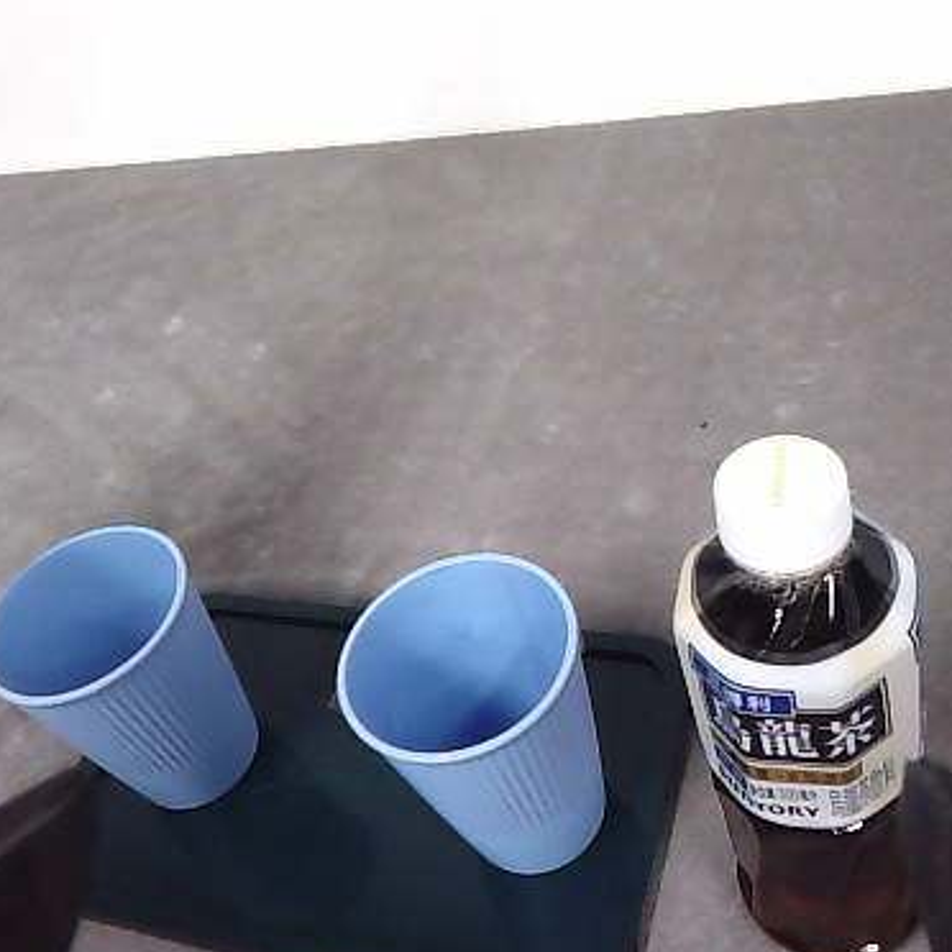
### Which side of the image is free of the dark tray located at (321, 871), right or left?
Right.

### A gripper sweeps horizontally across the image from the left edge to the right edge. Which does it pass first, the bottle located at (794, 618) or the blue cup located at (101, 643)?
The blue cup.

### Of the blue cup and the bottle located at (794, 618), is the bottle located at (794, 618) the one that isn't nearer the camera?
No.

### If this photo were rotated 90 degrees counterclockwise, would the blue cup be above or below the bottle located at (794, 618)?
Below.

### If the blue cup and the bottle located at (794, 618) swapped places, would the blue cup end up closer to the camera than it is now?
Yes.

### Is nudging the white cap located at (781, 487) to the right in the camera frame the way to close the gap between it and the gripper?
No.

